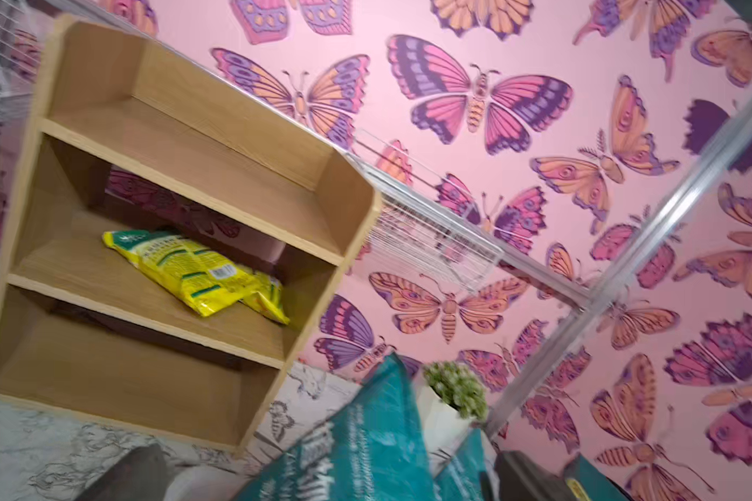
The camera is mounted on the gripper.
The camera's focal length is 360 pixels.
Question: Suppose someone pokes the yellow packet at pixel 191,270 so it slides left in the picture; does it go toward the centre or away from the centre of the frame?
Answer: Away from the centre

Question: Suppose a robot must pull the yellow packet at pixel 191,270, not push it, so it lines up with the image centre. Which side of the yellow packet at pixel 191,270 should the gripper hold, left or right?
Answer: Right

